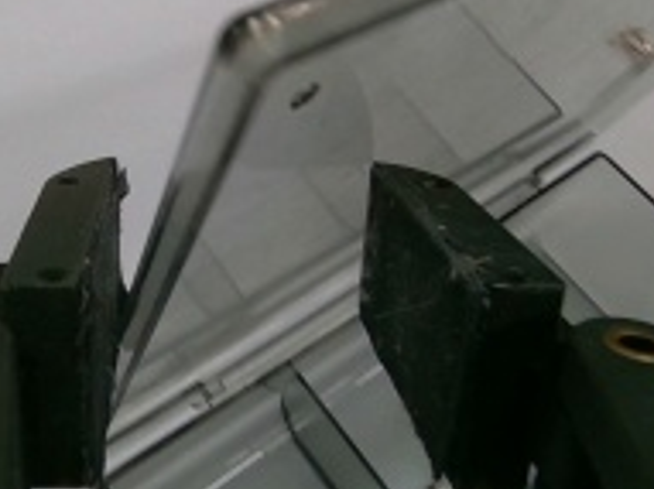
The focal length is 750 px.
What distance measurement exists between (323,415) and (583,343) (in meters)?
0.142

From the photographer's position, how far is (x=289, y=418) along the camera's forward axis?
21.2 cm

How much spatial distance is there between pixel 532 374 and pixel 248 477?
0.440ft

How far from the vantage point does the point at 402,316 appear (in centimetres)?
9.7

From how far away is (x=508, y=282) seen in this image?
0.079 metres

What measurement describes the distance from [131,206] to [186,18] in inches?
3.66

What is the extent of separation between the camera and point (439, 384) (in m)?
0.087

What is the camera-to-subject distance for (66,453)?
0.078 meters

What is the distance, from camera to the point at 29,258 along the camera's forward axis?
0.256 ft

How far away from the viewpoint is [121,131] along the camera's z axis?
0.812ft

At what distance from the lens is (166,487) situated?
19.2 centimetres

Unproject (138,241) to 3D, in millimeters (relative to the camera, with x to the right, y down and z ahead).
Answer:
(-59, -1, 228)

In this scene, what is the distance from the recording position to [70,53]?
0.257 meters

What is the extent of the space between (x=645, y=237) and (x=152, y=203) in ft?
0.494

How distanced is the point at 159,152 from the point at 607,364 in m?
0.196

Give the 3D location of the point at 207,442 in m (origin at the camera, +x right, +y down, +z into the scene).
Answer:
(-0.033, 0.054, 0.201)

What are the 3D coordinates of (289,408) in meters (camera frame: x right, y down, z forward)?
(-0.011, 0.046, 0.213)
